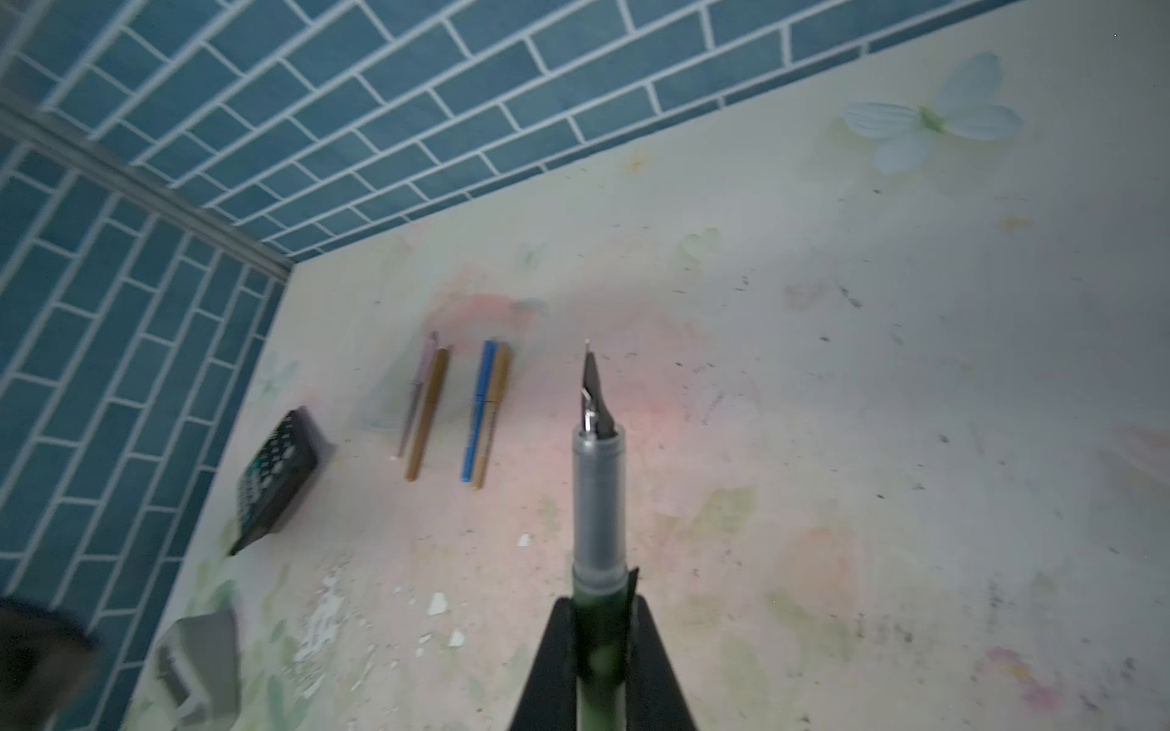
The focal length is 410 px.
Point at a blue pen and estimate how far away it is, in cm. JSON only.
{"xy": [489, 343], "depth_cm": 43.4}
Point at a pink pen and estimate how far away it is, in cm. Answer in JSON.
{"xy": [432, 341], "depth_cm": 48.7}
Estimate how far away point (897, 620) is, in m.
0.232
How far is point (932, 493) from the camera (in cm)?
24.5
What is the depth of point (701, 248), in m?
0.373
